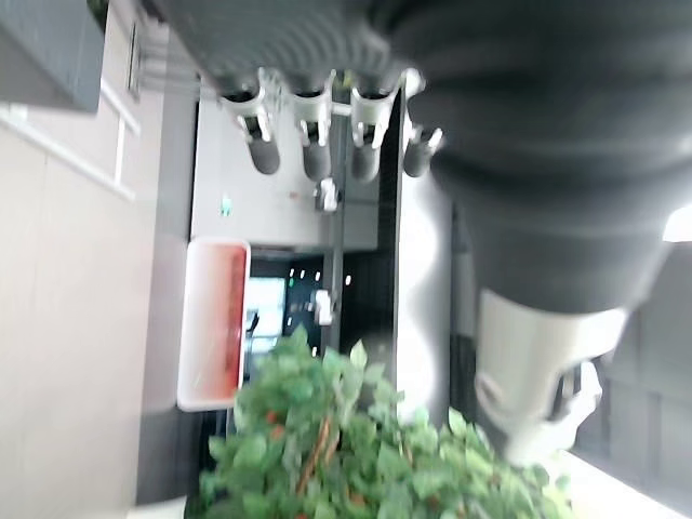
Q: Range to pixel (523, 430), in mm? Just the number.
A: 115
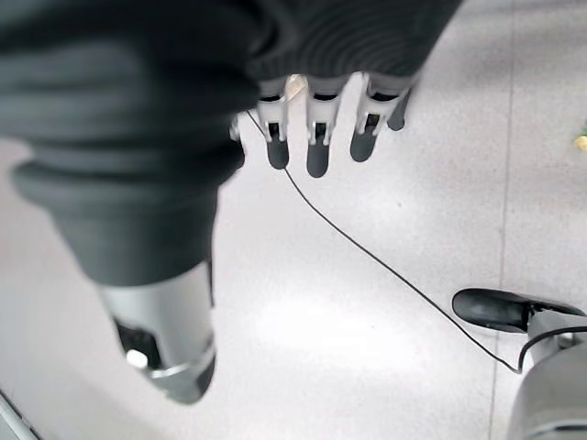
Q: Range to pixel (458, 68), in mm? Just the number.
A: 622
